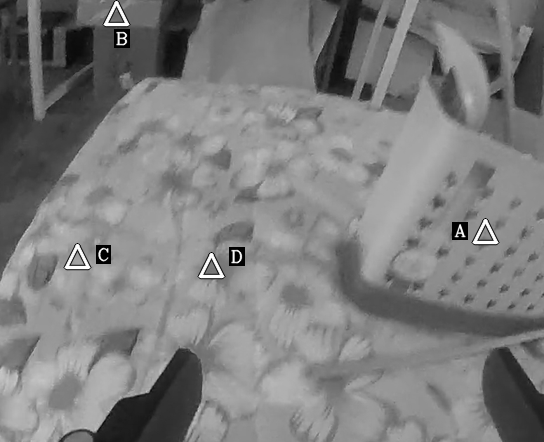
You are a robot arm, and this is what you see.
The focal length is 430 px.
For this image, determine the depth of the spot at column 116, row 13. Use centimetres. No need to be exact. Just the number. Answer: 120
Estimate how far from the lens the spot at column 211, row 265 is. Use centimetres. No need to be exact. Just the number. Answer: 27
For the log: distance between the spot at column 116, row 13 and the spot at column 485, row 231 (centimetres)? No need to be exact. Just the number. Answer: 134
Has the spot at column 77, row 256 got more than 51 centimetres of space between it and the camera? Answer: No
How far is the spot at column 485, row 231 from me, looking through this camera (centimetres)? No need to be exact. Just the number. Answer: 22
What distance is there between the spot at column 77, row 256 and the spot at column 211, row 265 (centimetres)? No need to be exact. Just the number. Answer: 9
